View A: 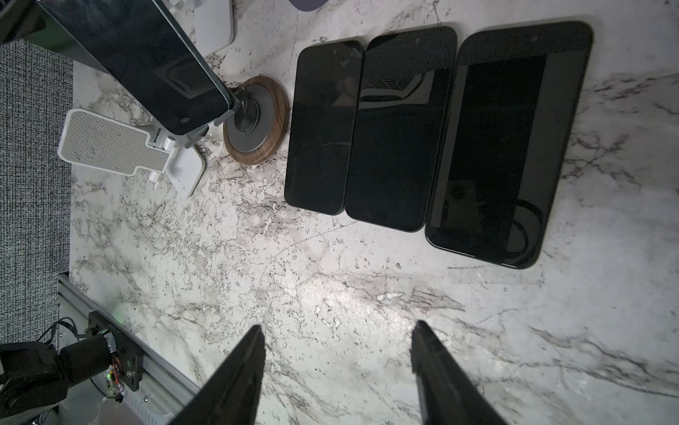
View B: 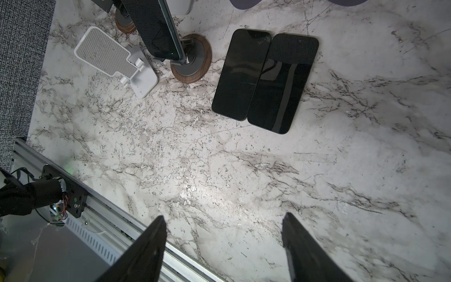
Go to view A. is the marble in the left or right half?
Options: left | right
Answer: right
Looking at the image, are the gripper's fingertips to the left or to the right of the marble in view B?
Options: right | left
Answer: left
